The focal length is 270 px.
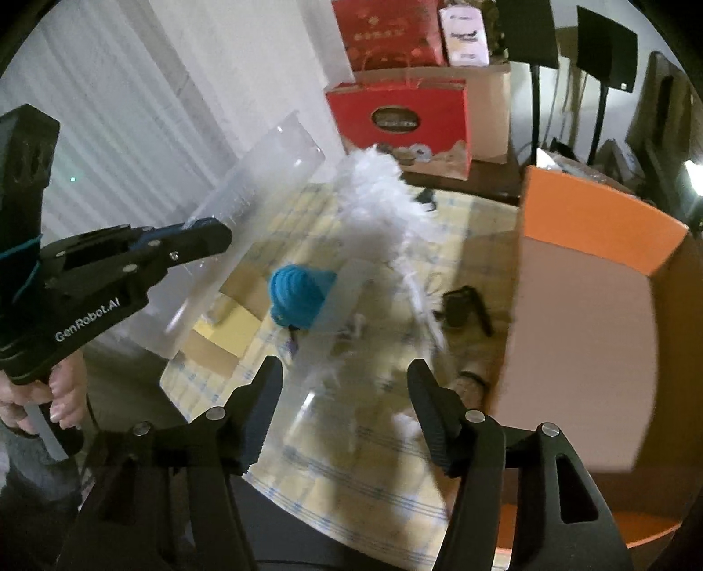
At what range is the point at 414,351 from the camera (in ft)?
0.777

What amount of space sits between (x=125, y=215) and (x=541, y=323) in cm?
63.5

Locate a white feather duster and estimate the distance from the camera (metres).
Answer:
(387, 193), 0.257 metres

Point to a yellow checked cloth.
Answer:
(281, 220)

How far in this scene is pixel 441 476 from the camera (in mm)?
172

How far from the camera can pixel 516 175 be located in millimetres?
533

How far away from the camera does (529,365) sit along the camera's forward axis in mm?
193

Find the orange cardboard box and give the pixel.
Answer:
(593, 308)

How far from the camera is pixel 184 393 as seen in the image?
0.286 metres

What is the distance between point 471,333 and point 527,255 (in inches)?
4.50

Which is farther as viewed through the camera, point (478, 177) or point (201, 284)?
point (478, 177)

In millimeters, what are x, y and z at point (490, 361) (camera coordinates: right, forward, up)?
(129, 209, -62)

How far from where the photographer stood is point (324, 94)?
1.416 feet

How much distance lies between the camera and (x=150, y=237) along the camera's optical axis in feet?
0.391

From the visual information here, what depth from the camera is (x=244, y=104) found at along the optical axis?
33.5 cm

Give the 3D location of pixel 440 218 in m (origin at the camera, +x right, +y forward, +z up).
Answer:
(0.115, 0.306, 0.088)

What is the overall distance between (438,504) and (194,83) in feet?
1.861

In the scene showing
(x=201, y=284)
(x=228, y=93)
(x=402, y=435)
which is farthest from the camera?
(x=228, y=93)

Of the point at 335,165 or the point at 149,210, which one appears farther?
the point at 335,165

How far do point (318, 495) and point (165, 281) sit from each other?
210mm
